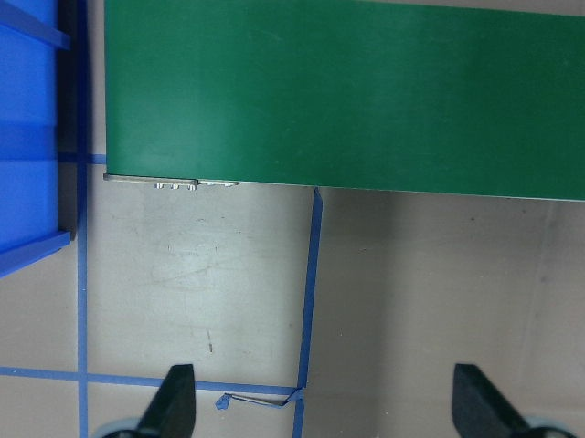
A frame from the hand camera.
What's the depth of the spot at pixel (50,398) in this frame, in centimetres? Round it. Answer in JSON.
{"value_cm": 47}
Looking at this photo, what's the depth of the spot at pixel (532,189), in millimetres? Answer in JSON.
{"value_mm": 364}
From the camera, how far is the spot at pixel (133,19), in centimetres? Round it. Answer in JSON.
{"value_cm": 34}
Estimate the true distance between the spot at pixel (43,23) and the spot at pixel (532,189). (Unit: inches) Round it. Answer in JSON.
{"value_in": 17}
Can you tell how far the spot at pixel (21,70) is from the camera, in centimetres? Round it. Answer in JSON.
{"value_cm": 35}
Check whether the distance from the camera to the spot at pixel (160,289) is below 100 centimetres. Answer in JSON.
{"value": true}
